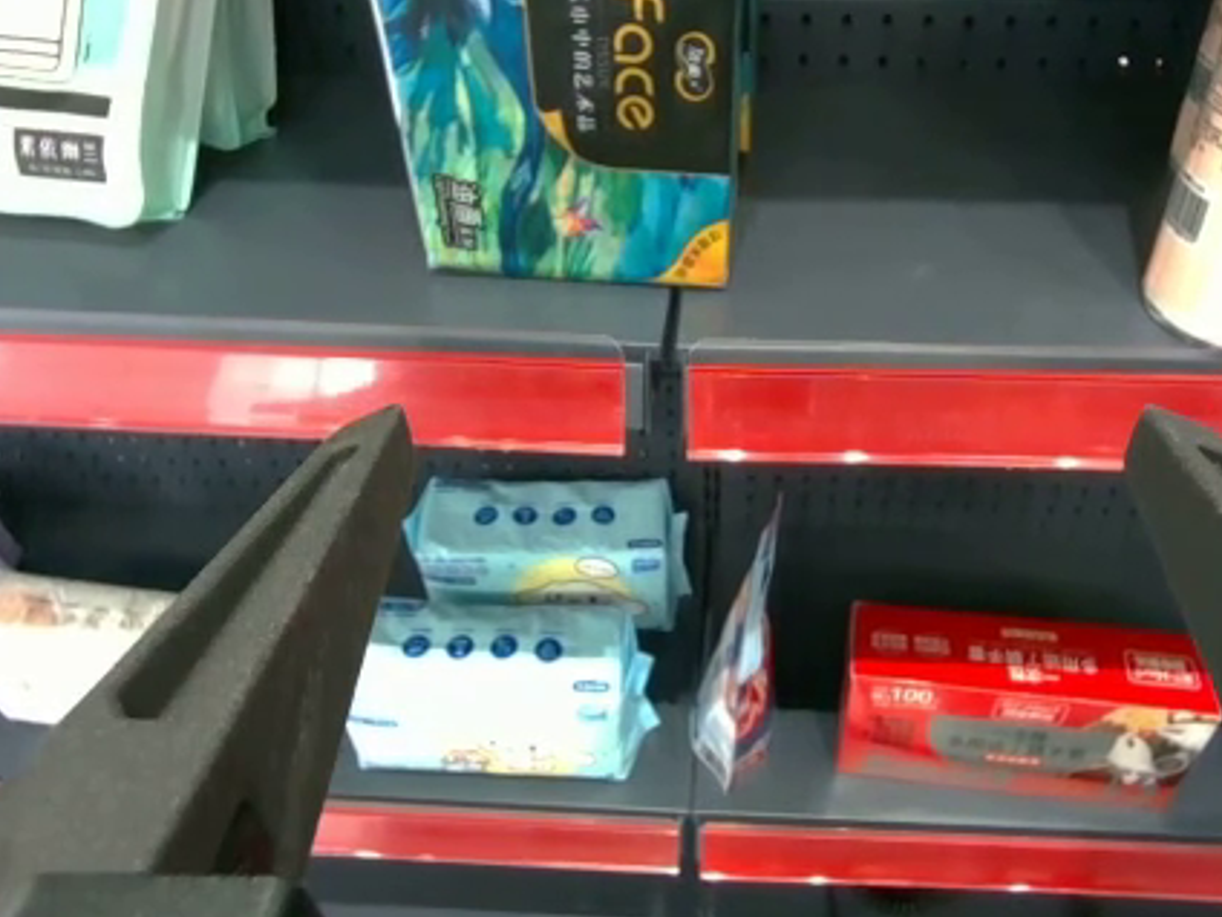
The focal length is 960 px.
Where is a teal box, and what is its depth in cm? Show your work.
Position in the image: (569, 67)
Edge pixels: (399, 113), (739, 113)
Size in the image = 739 - 399 = 340 px
Physical size ≈ 13.6 cm
Distance from the camera = focal length · physical size / size in the image = 960 · 13.6 / 340 = 38.4 cm
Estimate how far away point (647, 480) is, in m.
0.76
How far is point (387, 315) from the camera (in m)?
0.41
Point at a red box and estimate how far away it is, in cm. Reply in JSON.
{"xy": [1036, 707], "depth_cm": 62.5}
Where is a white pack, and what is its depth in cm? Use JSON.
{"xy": [4, 61], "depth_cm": 45.3}
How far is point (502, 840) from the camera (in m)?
0.68
